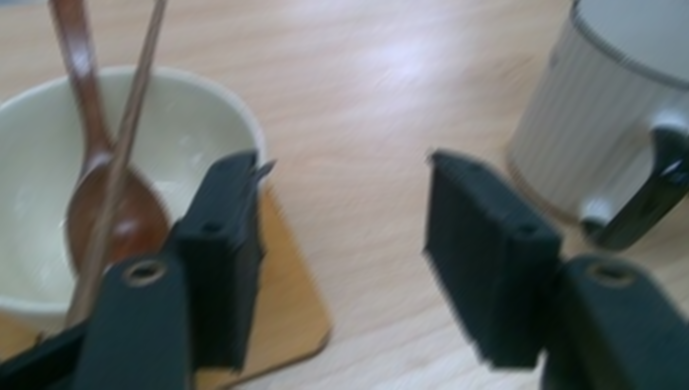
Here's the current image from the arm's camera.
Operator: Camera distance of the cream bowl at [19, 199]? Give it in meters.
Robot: 0.197
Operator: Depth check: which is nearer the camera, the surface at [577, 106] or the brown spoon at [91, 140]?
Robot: brown spoon at [91, 140]
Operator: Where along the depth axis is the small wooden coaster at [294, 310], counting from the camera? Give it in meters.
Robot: 0.218
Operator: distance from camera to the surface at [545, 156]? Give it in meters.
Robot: 0.260
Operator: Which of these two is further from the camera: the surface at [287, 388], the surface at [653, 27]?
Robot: surface at [653, 27]
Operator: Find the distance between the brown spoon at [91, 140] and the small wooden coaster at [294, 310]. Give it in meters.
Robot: 0.114
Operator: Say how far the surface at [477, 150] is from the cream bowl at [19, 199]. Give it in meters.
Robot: 0.246
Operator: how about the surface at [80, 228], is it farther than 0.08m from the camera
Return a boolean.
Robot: true
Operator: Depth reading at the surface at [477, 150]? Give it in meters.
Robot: 0.304
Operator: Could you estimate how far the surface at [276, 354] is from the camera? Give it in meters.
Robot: 0.205
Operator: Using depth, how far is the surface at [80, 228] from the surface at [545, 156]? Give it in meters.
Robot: 0.222
